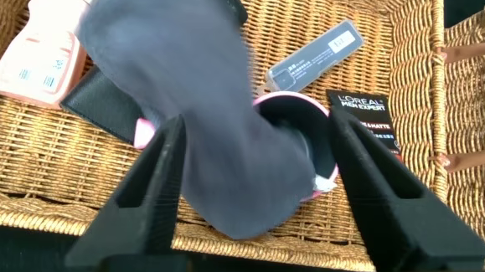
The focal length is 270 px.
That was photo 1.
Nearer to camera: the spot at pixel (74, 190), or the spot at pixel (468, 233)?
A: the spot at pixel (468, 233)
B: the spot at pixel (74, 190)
A
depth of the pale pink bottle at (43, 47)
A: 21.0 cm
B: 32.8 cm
A
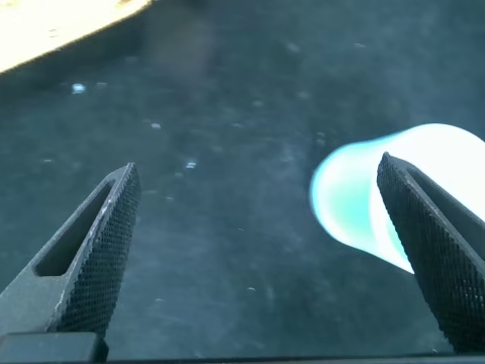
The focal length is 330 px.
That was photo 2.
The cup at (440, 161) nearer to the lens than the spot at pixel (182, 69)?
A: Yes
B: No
A
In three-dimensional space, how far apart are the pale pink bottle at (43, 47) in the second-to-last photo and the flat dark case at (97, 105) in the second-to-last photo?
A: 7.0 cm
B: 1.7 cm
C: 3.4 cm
A
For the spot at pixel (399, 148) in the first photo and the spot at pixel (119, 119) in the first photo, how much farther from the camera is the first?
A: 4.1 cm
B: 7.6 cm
B
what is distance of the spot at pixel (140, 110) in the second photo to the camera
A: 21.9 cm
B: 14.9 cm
A
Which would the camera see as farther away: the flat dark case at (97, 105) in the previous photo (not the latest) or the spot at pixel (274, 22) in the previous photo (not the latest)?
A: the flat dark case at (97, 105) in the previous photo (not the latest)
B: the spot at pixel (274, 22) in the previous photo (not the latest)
B
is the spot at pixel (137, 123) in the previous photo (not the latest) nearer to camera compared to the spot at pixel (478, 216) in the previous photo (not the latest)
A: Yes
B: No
A
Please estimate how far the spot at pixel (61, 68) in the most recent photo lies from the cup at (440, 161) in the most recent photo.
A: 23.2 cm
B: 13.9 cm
A
